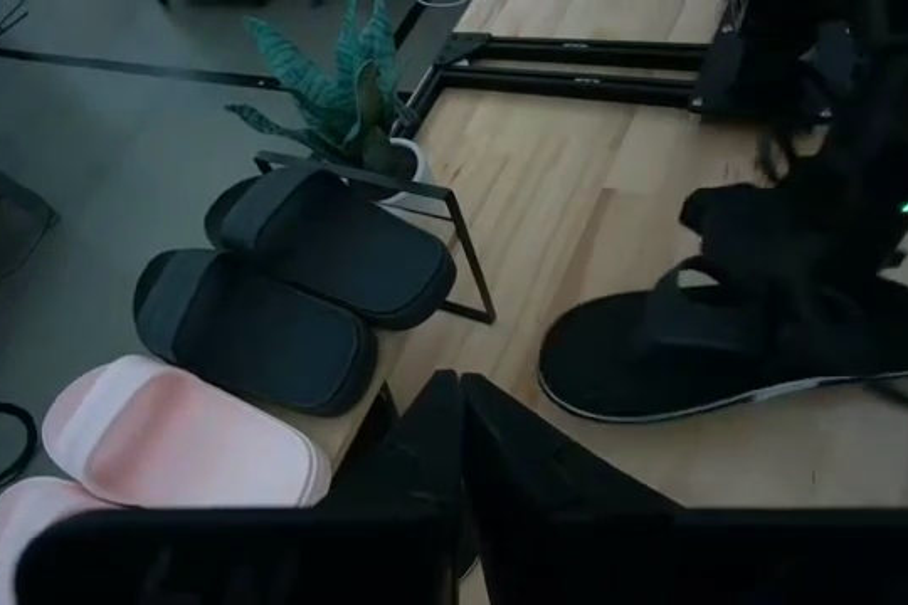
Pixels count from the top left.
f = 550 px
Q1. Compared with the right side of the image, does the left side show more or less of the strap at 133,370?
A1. more

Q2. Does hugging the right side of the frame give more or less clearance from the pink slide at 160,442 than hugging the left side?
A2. more

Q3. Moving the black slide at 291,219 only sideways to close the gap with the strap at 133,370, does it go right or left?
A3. left

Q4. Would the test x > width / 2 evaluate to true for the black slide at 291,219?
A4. no

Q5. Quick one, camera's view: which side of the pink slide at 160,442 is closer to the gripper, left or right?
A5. right

